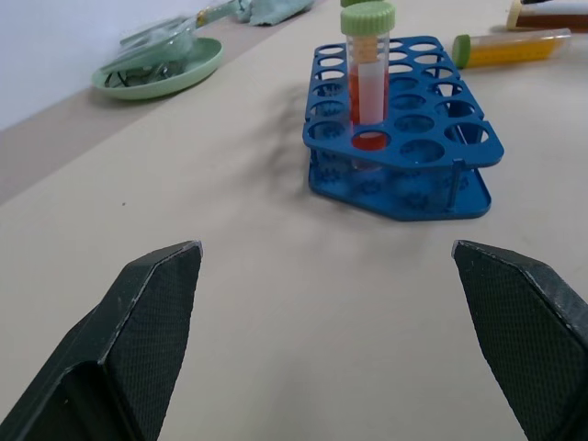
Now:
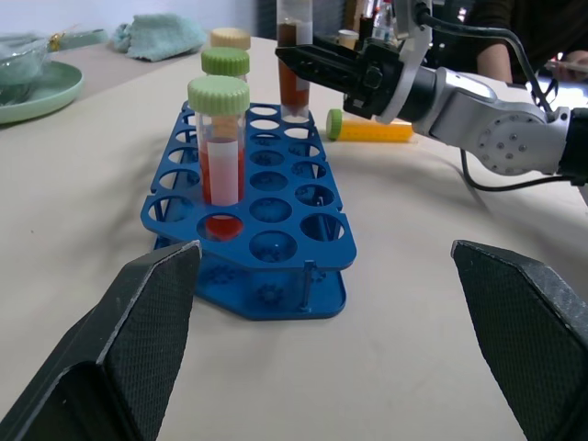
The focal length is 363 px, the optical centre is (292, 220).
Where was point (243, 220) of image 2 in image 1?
[390, 134]
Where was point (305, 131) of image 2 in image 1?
[434, 57]
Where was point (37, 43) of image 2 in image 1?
[187, 22]
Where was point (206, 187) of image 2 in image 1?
[353, 111]
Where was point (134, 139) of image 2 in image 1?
[272, 91]
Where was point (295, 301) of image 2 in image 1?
[441, 204]
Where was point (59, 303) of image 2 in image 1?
[244, 213]
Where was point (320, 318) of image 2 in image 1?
[466, 218]
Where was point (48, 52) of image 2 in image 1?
[196, 29]
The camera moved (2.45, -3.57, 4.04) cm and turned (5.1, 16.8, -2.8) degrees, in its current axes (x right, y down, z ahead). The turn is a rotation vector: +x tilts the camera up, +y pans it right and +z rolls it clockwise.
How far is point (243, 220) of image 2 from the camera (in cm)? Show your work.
Same point in image 1: (390, 134)
Lens distortion: small
Corrected for the turn = (390, 134) rotated by (-5.1, -16.8, 2.8) degrees = (284, 172)
Disparity in y = 172 - 220 = -48 px
Pixels from centre = 172 - 220 = -48 px
Depth = (focal length * move down - pixels from centre * move ahead) / disparity = (363 * (-3.57) - (-48) * 4.04) / (-48) = (-1295.91 - (-193.92)) / (-48) = -1101.99 / (-48) = 23.0 cm
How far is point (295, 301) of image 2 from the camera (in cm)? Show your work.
Same point in image 1: (441, 204)
Lens distortion: small
Corrected for the turn = (441, 204) rotated by (-5.1, -16.8, 2.8) degrees = (327, 241)
Disparity in y = 241 - 301 = -60 px
Pixels from centre = 241 - 220 = 21 px
Depth = (focal length * move down - pixels from centre * move ahead) / disparity = (363 * (-3.57) - 21 * 4.04) / (-60) = (-1295.91 - 84.84) / (-60) = -1380.75 / (-60) = 23.0 cm
